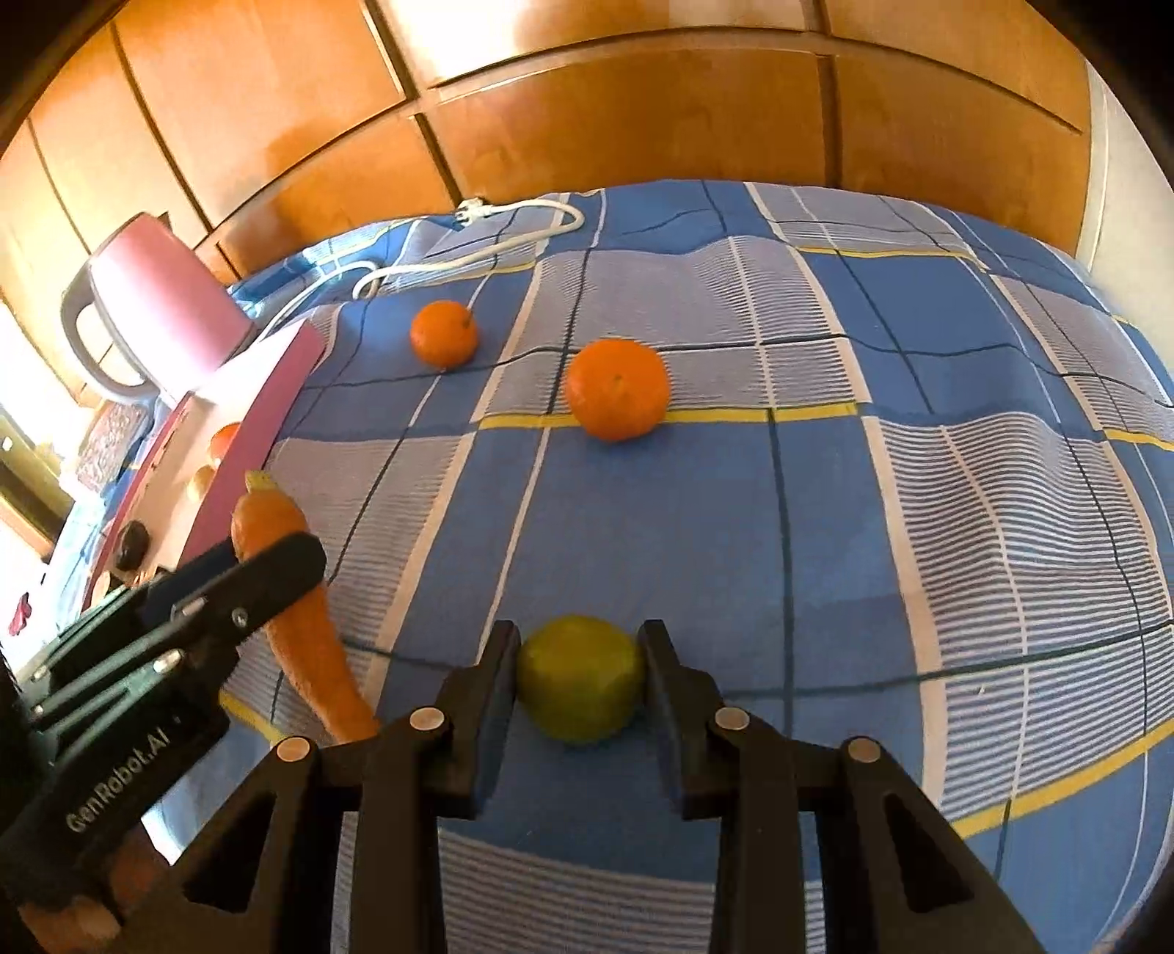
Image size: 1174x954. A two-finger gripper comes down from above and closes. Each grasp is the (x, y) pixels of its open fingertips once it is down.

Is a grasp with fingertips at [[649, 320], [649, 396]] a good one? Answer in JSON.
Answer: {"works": false, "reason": "finger_hits_object"}

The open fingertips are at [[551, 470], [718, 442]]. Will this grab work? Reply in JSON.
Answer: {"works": false, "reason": "slips"}

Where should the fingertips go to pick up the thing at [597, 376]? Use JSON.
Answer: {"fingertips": [[549, 424], [697, 391]]}

